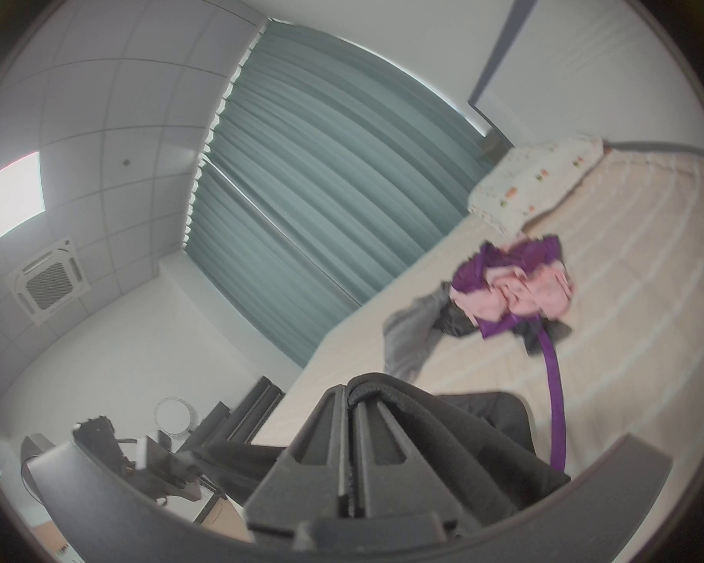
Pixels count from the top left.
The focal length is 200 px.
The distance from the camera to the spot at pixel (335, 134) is 1.4 metres.
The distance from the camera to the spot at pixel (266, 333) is 2.8 metres.
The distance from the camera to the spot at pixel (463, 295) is 0.4 metres.
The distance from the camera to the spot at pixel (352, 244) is 1.7 metres.
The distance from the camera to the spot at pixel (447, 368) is 0.4 metres.
